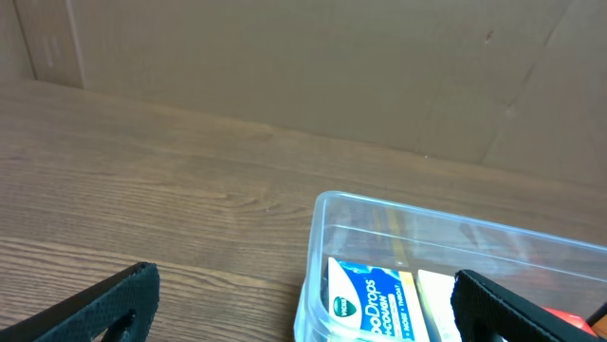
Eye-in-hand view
In which direction and by how much should the end effector translate sideways to align with the container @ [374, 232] (m)? No need to be exact.
0.06 m right.
How far in the gripper's pointing direction does the container lie beyond the fingertips (m)? No need to be exact.
0.16 m.
